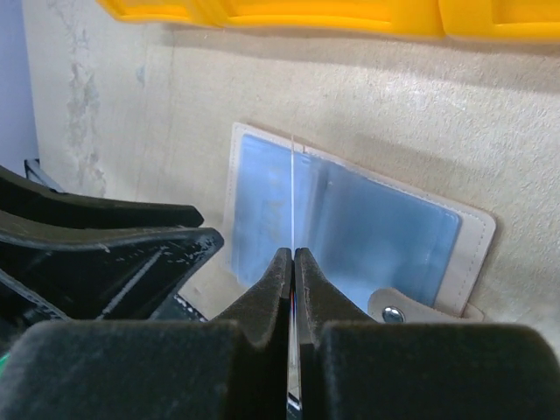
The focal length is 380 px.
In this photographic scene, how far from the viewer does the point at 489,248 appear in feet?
0.48

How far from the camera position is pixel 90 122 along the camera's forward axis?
0.42 m

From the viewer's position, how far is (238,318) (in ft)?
0.26

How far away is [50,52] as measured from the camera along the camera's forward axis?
47.2cm

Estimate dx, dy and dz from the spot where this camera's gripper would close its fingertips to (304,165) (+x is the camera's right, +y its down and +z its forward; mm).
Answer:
(8, -42, 58)

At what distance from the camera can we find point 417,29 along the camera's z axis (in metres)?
0.12

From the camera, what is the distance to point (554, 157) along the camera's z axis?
12.6 cm

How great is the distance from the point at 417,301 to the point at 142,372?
0.16 metres

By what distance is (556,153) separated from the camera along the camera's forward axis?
12.5 cm

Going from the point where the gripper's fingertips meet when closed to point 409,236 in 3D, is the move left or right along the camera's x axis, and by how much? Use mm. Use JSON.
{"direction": "right", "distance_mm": 53}

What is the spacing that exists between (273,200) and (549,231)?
14.3 centimetres

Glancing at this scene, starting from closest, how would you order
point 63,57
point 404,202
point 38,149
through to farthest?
point 404,202
point 63,57
point 38,149

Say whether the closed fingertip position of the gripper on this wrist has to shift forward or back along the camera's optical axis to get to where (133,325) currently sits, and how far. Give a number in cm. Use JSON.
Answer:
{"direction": "back", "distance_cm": 11.5}

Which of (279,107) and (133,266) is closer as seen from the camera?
(133,266)

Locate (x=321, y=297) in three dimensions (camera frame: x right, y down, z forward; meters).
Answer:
(0.010, 0.022, 0.093)

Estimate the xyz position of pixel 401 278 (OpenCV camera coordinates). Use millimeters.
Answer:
(57, 32, 176)

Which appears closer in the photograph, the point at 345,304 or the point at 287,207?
the point at 345,304

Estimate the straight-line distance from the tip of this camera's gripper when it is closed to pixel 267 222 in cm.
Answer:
9.1

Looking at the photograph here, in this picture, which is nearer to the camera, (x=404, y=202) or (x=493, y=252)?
(x=493, y=252)

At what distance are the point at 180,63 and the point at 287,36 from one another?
108 mm

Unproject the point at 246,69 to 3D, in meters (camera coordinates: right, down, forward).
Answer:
(-0.020, -0.084, 0.229)

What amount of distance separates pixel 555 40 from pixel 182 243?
0.17 metres

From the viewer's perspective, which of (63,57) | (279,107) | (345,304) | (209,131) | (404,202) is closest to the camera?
(345,304)

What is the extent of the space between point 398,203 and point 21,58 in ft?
2.04

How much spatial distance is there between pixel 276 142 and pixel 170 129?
0.12 meters

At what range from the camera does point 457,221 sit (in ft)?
0.50

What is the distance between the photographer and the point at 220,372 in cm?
3.2
